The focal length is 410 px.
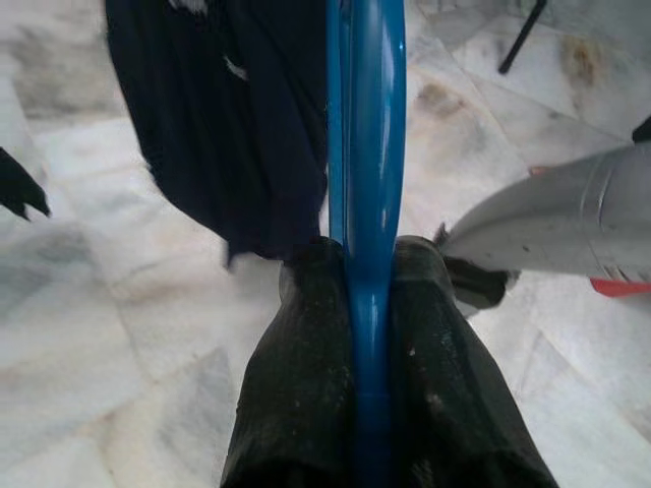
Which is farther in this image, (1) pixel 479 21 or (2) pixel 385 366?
(1) pixel 479 21

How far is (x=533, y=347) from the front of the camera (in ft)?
2.734

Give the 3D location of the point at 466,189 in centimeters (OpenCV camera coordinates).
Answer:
(31.7, -13.0, 91.1)

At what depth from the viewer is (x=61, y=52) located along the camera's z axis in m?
0.874

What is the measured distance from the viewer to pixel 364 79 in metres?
0.067

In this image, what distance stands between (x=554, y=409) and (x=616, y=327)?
0.821 feet

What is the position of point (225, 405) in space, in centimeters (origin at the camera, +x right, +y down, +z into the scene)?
(-17.7, 28.0, 71.6)

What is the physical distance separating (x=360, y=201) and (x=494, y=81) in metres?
1.094

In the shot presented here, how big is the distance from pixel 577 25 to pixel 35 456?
1543 millimetres

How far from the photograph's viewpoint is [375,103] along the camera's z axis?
67 millimetres

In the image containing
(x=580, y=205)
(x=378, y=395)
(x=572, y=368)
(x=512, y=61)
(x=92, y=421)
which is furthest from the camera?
(x=512, y=61)

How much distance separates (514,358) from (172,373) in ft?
2.177

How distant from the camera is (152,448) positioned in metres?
0.678

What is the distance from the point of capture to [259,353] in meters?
0.064

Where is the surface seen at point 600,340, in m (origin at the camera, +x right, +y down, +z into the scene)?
(0.593, 0.200, 0.866)

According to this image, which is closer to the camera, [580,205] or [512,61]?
[580,205]

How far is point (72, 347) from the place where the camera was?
2.314 ft

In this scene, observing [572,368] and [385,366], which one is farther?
[572,368]

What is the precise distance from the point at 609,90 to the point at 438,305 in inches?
50.32

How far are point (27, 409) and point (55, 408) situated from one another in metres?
0.042

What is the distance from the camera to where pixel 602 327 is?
0.874m

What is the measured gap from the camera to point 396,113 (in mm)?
68

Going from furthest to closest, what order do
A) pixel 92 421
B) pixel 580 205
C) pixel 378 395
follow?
pixel 92 421, pixel 580 205, pixel 378 395
